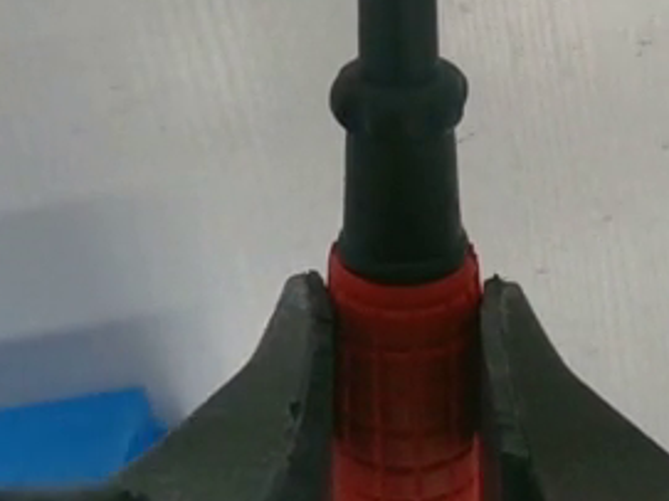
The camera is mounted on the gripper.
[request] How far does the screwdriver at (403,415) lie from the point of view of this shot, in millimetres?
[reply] The screwdriver at (403,415) sits about 131 millimetres away.
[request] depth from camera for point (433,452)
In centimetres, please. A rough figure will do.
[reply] The camera is 13 centimetres from point (433,452).
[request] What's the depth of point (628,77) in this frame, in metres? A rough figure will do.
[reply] It's 0.34 metres away.
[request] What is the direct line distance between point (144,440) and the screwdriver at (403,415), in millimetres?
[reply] approx 244 millimetres
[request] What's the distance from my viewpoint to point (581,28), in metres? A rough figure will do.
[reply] Maybe 0.33 metres.
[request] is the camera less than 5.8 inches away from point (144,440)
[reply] No.
